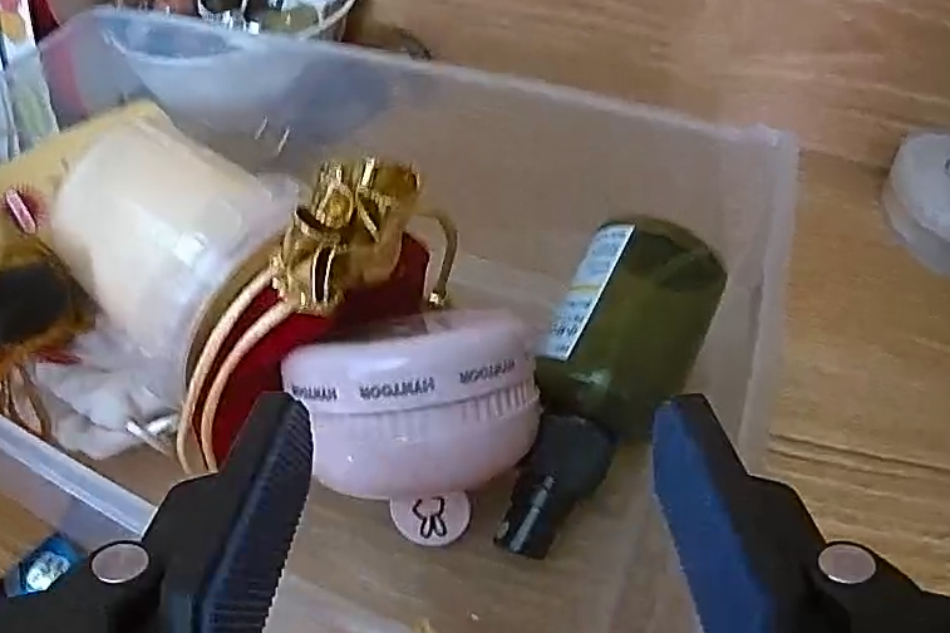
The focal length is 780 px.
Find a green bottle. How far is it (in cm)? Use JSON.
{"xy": [631, 320], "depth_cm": 19.1}
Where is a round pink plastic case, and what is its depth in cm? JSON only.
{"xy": [423, 406], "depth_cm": 15.8}
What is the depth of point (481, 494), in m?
0.20
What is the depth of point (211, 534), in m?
0.08
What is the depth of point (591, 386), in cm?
18.4
